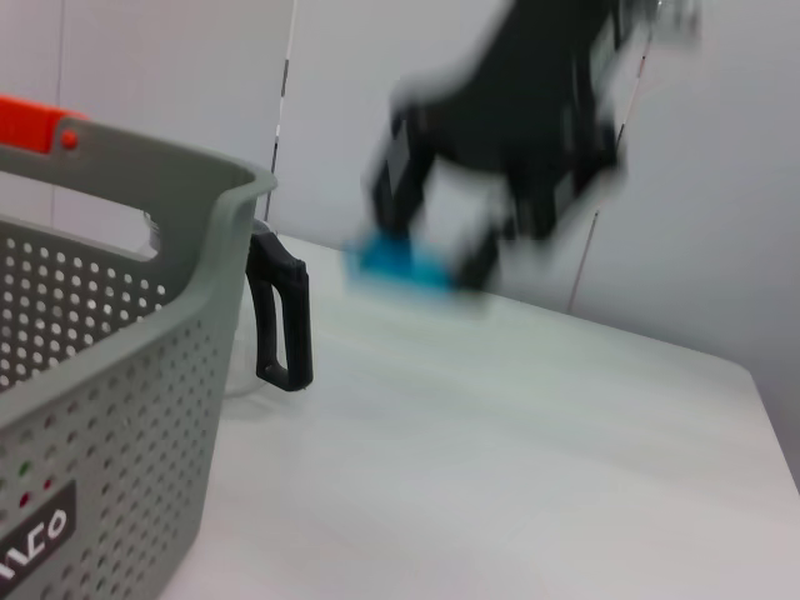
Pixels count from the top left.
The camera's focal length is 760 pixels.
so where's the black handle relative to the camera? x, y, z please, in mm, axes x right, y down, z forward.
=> (-79, -25, 504)
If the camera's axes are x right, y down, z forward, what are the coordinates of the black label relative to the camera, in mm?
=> (-105, 68, 235)
